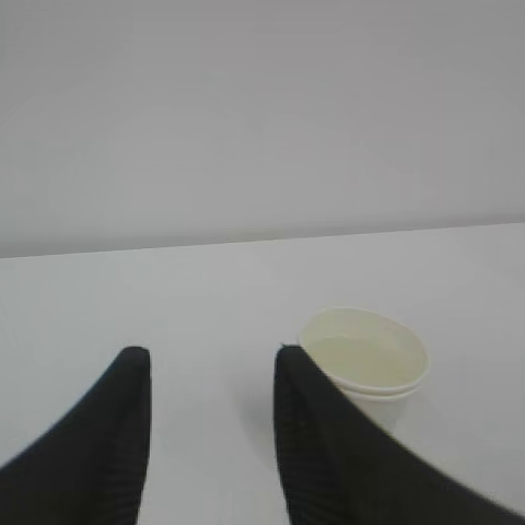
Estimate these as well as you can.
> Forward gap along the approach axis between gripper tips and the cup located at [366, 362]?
17 centimeters
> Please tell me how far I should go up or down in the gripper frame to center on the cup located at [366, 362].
down: 10 centimeters
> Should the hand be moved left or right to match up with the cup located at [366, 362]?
right
